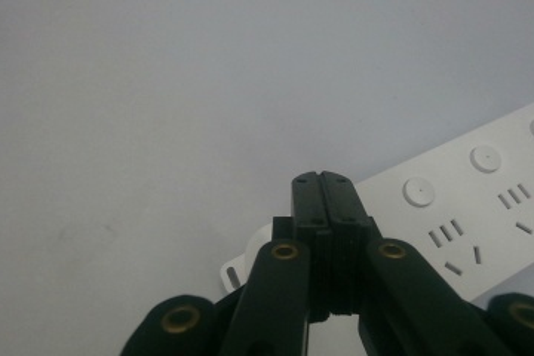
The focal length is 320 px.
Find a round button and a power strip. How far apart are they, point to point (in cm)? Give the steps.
Round button: at (419, 192), depth ≈ 14.9 cm
Power strip: at (491, 199), depth ≈ 15.1 cm
Difference in the image plane ≈ 3.5 cm
Depth difference = 15.1 - 14.9 = 0.2 cm
Distance = √(difference in the image plane² + depth difference²) = √(3.5² + 0.2²) = 3.5 cm
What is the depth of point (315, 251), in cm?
7.4
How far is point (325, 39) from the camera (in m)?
0.229
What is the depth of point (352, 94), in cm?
21.0
